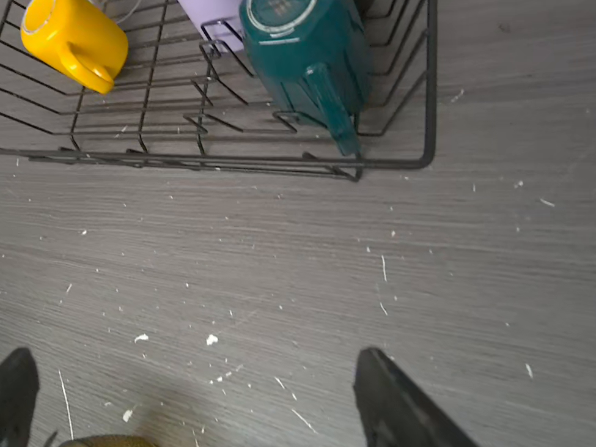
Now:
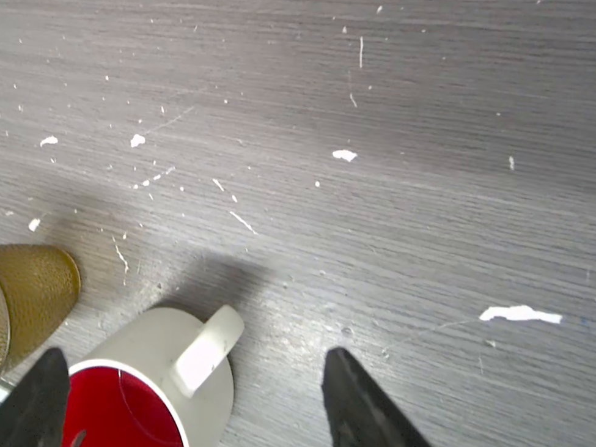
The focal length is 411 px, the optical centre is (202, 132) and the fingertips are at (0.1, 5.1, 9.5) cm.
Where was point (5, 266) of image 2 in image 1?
out of view
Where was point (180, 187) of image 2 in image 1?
[247, 384]
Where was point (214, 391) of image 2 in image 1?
out of view
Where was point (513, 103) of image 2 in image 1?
[518, 314]
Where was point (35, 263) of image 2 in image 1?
out of view
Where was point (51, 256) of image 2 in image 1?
out of view
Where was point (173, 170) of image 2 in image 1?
[242, 368]
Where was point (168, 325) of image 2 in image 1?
out of view
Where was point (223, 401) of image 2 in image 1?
out of view
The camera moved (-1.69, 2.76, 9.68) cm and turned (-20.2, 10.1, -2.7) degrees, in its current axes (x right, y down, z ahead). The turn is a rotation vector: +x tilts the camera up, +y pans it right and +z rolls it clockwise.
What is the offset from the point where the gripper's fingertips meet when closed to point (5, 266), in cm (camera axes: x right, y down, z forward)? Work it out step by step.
In image 1: out of view, so can't triangulate
Depth: about 23.7 cm
Right of the camera: about -11.3 cm
Down from the camera: about 7.2 cm
From the fingertips = (right, down, depth) - fingertips = (-11.3, 7.2, 23.7) - (0.1, 5.1, 9.5) = (-11.4, 2.1, 14.2) cm
Between the fingers? no
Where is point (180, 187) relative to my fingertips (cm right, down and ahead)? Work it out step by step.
In image 1: (247, 384)
Lens distortion: small, but non-square pixels can throw off triangulation
Depth: about 27.3 cm
Right of the camera: about -1.5 cm
Down from the camera: about 3.4 cm
From the fingertips = (right, down, depth) - fingertips = (-1.5, 3.4, 27.3) - (0.1, 5.1, 9.5) = (-1.6, -1.7, 17.8) cm
Between the fingers? no
